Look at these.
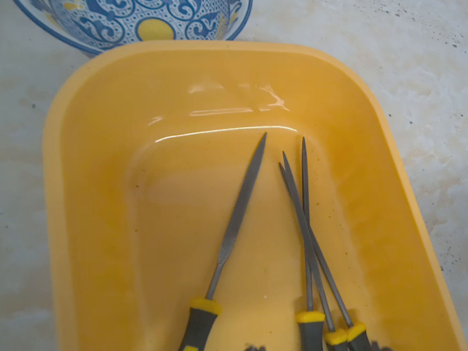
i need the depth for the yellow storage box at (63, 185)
approximately 127 mm
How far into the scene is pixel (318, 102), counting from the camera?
approximately 193 mm
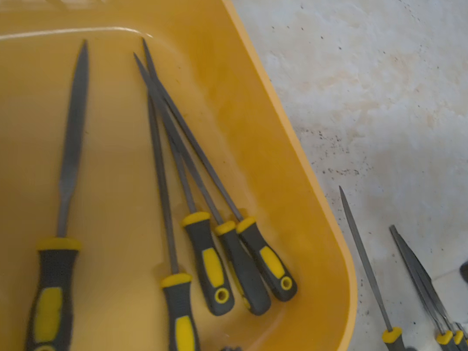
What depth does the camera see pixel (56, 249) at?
approximately 168 mm
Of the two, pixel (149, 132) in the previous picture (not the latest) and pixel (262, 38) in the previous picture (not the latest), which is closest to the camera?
pixel (149, 132) in the previous picture (not the latest)
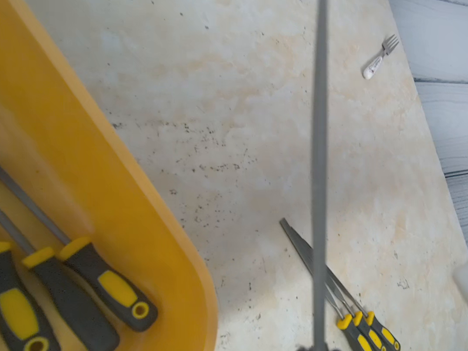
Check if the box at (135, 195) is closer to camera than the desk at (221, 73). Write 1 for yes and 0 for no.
1
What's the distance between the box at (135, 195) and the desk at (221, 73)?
approximately 168 mm
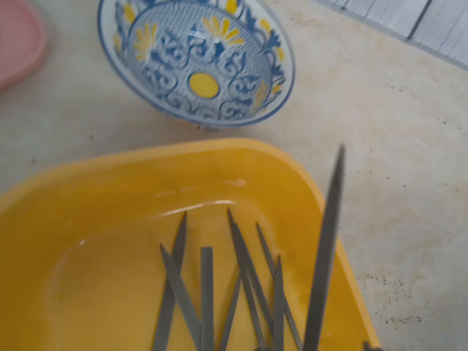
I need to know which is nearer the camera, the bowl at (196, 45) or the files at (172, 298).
the files
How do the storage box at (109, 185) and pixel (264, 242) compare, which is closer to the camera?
the storage box at (109, 185)
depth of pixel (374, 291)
approximately 237 mm
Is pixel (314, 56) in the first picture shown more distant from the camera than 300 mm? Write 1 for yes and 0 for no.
0
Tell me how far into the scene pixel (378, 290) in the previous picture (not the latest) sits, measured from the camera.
approximately 330 mm
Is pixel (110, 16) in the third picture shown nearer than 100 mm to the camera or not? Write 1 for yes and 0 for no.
0
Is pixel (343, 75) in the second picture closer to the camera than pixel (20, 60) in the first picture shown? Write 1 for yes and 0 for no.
0
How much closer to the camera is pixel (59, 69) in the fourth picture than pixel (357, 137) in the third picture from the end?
45 mm
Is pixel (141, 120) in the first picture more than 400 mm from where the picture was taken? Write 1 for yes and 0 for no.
0
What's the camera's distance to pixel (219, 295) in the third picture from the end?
approximately 187 mm
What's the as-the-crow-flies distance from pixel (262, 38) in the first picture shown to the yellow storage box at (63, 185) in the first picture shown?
approximately 187 mm
